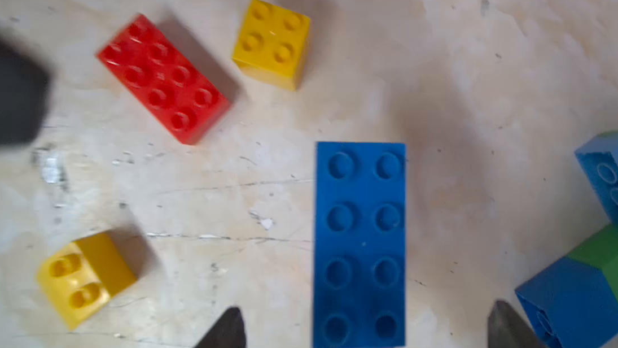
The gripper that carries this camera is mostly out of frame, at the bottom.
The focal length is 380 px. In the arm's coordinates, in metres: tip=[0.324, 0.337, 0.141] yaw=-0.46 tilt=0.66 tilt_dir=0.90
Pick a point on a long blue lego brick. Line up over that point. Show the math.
Long blue lego brick: pixel (359, 242)
Spot straight below the gripper: (347, 302)
Offset right in the image ≈ 0.004 m
Offset up in the image ≈ 0.017 m
Image right, in the arm's axes = (cos(yaw), sin(yaw)) = (cos(-0.46), sin(-0.46)) = (0.896, -0.444)
Image up, in the arm's axes = (-sin(yaw), cos(yaw)) = (0.444, 0.896)
Move = offset right × image right + offset up × image up = 0.004 × (0.896, -0.444) + 0.017 × (0.444, 0.896) = (0.011, 0.013) m
New position = tip + move = (0.324, 0.337) + (0.011, 0.013) = (0.335, 0.350) m
Distance to move = √(0.011² + 0.013²) = 0.017 m
Lined up already (within 0.02 m)? 0.017 < 0.02, so yes
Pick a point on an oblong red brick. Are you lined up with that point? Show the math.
Oblong red brick: pixel (163, 78)
Spot straight below the gripper: (347, 302)
Offset right in the image ≈ -0.090 m
Offset up in the image ≈ 0.087 m
Image right, in the arm's axes = (cos(yaw), sin(yaw)) = (cos(-0.46), sin(-0.46)) = (0.896, -0.444)
Image up, in the arm's axes = (-sin(yaw), cos(yaw)) = (0.444, 0.896)
Move = offset right × image right + offset up × image up = -0.090 × (0.896, -0.444) + 0.087 × (0.444, 0.896) = (-0.042, 0.118) m
New position = tip + move = (0.324, 0.337) + (-0.042, 0.118) = (0.282, 0.455) m
Distance to move = √((-0.042)² + 0.118²) = 0.125 m
Lined up (within 0.02 m)? 0.125 ≥ 0.02, so no
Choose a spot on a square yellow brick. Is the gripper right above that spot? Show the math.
Square yellow brick: pixel (272, 41)
Spot straight below the gripper: (347, 302)
Offset right in the image ≈ -0.032 m
Offset up in the image ≈ 0.103 m
Image right, in the arm's axes = (cos(yaw), sin(yaw)) = (cos(-0.46), sin(-0.46)) = (0.896, -0.444)
Image up, in the arm's axes = (-sin(yaw), cos(yaw)) = (0.444, 0.896)
Move = offset right × image right + offset up × image up = -0.032 × (0.896, -0.444) + 0.103 × (0.444, 0.896) = (0.017, 0.106) m
New position = tip + move = (0.324, 0.337) + (0.017, 0.106) = (0.341, 0.443) m
Distance to move = √(0.017² + 0.106²) = 0.107 m
Lined up (within 0.02 m)? 0.107 ≥ 0.02, so no
